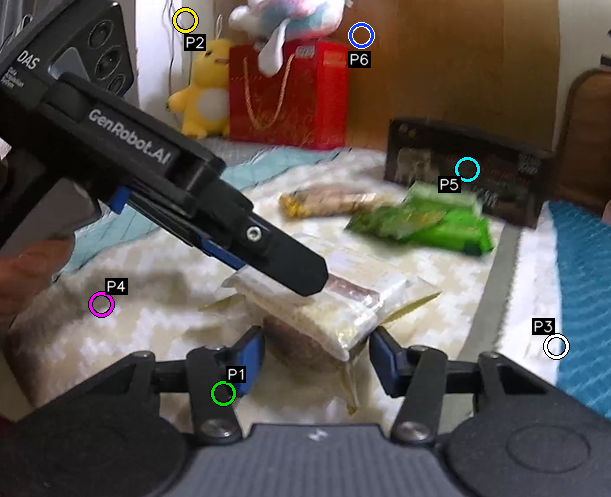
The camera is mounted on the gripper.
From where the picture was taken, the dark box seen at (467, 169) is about 32 centimeters away.
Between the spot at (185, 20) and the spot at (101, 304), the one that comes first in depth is the spot at (101, 304).
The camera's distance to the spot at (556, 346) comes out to 14 centimeters.
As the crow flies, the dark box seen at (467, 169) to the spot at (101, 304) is 37 centimeters.
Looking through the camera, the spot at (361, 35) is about 49 centimeters away.
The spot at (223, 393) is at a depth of 7 centimeters.
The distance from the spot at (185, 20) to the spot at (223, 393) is 99 centimeters.
